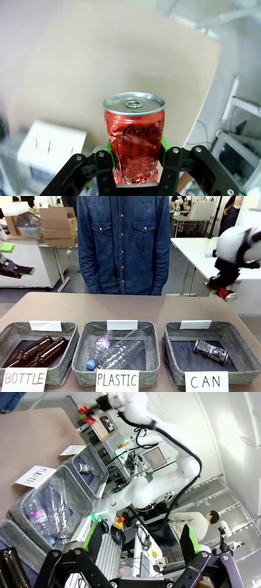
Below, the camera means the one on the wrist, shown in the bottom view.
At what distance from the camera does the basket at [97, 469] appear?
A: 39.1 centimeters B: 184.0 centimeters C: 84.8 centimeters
C

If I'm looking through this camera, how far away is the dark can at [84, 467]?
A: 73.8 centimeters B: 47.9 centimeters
A

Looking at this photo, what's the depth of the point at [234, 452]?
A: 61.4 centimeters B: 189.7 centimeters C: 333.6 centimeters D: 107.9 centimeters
B

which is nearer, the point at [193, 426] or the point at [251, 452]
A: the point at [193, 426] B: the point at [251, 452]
B

